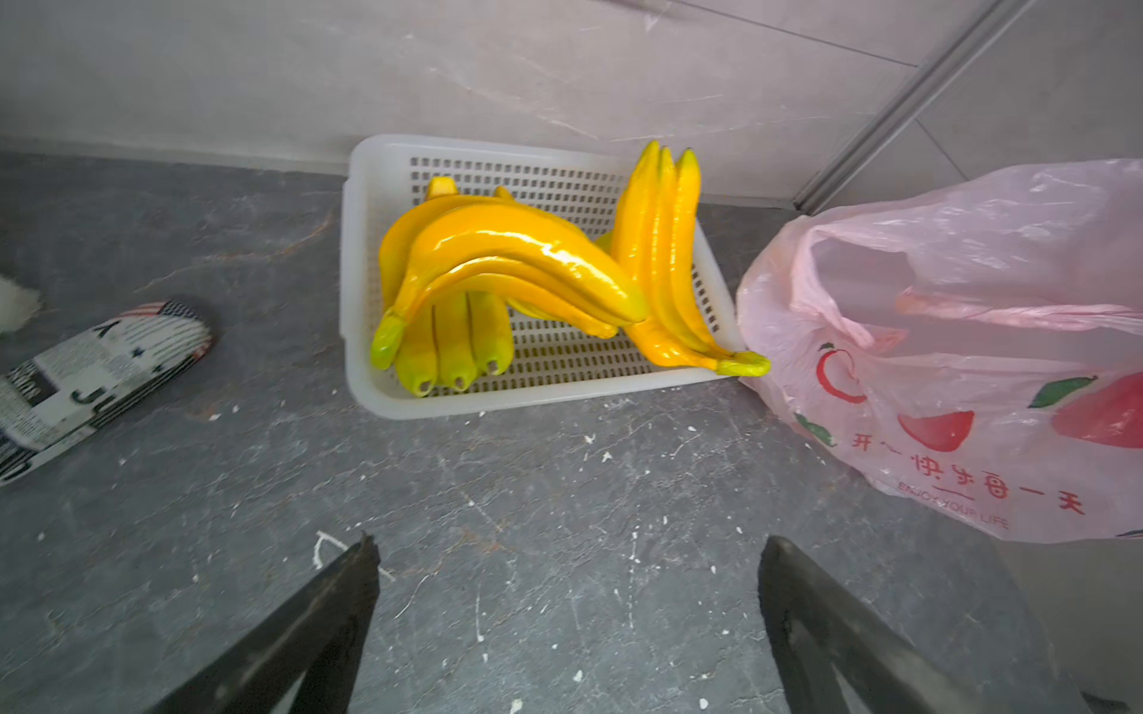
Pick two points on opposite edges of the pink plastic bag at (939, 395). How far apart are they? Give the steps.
True span ≈ 24.1 cm
Opposite edges: (939, 190), (939, 511)
Span in the image = 511 - 190 = 321 px
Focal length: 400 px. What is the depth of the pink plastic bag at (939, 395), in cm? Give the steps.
Depth = focal length × true span / span in the image = 400 × 24.1 / 321 = 30.0 cm
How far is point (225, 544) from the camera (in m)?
0.29
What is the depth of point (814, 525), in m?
0.44
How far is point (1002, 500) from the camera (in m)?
0.28
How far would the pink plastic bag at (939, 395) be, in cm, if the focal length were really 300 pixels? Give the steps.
Depth = focal length × true span / span in the image = 300 × 24.1 / 321 = 22.5 cm
